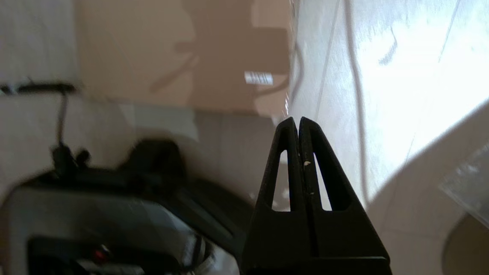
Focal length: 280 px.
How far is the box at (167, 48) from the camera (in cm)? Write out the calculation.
True size ≈ 34.2 cm
Edge pixels: (78, 48), (289, 48)
Size in the image = 289 - 78 = 211 px
Distance = focal length × true size / size in the image = 280 × 34.2 / 211 = 45.4 cm
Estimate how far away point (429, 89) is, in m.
0.511
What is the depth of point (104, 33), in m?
0.433
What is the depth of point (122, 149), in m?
0.660
